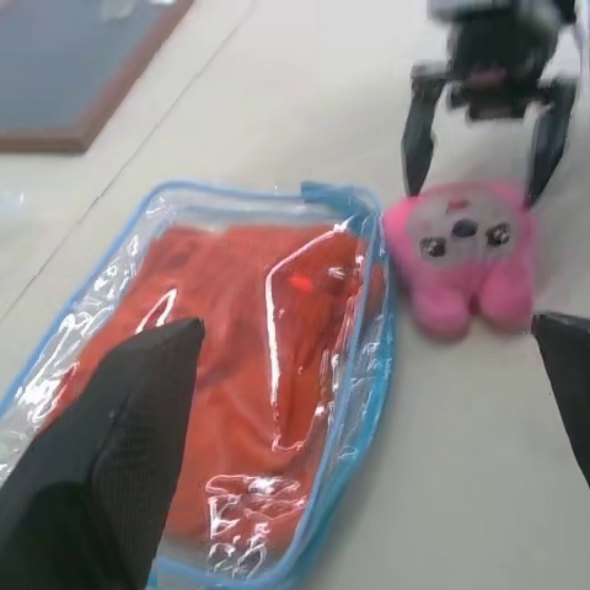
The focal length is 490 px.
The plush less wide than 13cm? yes
